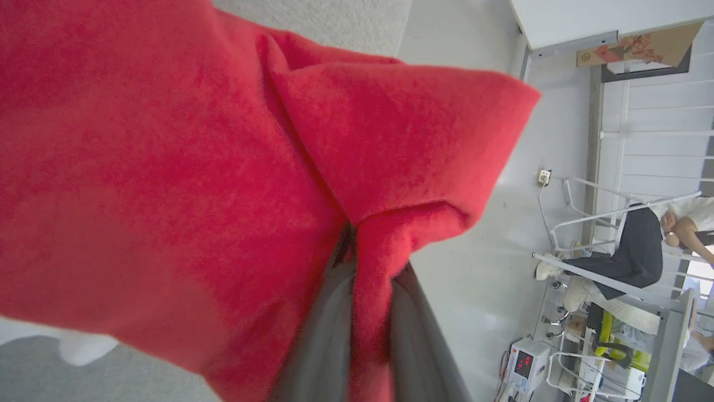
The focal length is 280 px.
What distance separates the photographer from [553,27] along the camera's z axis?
0.982 m

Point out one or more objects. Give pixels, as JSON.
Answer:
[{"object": "red garment", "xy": [168, 167]}]
